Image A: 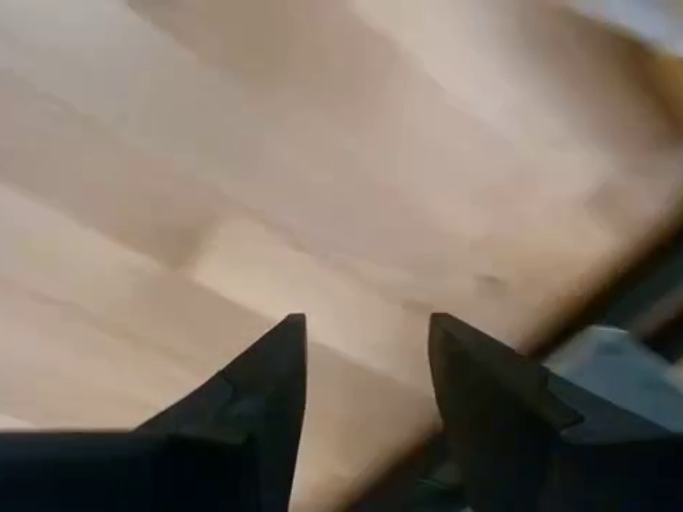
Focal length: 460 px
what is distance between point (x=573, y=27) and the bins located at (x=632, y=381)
Best guess: 19.8 centimeters.

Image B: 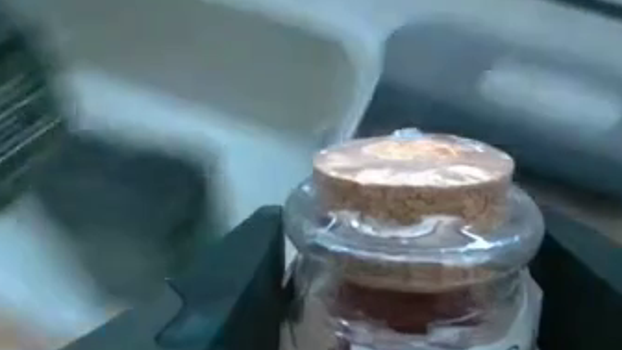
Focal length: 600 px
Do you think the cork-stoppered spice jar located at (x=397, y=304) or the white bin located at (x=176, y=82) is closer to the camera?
The cork-stoppered spice jar is nearer the lens.

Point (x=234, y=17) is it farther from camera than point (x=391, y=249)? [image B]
yes

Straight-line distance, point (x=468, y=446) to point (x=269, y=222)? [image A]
My estimate is 14.4 centimeters.

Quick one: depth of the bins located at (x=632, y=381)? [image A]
The bins located at (x=632, y=381) sits about 26.8 centimeters away.

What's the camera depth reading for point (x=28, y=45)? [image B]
Its depth is about 24.1 centimeters.

